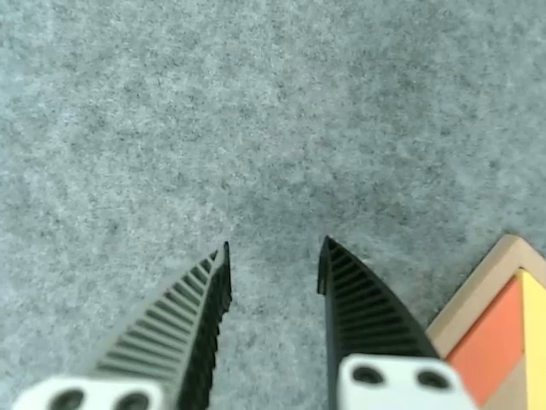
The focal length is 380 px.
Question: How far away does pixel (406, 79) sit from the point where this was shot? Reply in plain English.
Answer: I'd estimate 6.9 in.

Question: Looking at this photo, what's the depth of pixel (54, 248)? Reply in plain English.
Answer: 6.2 in or so.

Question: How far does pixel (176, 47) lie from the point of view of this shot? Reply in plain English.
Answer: Depth: 6.4 in.

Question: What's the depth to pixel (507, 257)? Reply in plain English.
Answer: 6.8 in from the camera.

